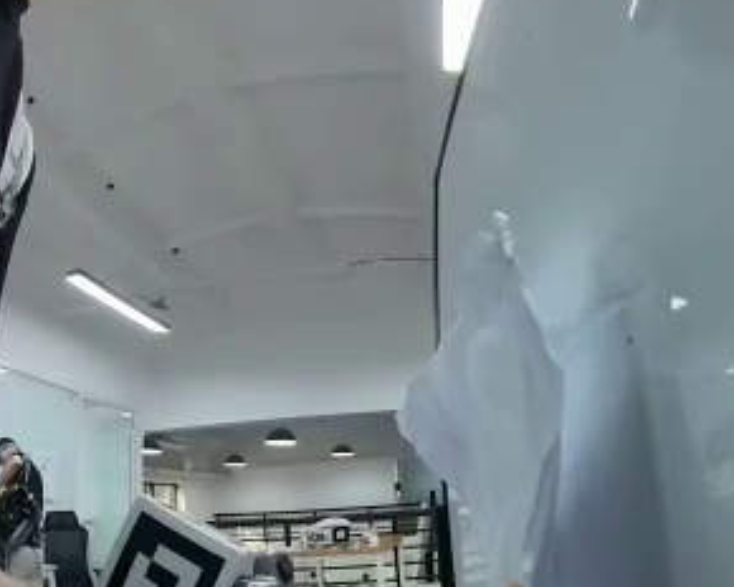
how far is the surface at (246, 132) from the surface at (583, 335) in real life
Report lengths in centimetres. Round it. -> The distance is about 391cm.
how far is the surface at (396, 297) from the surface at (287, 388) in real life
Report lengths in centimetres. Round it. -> The distance is about 180cm.
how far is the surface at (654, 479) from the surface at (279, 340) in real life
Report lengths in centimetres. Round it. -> The distance is about 537cm.
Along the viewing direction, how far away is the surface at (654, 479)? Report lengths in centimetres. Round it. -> Depth: 8cm.
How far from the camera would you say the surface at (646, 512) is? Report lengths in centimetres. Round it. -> It's 8cm away.
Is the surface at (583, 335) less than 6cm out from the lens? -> no
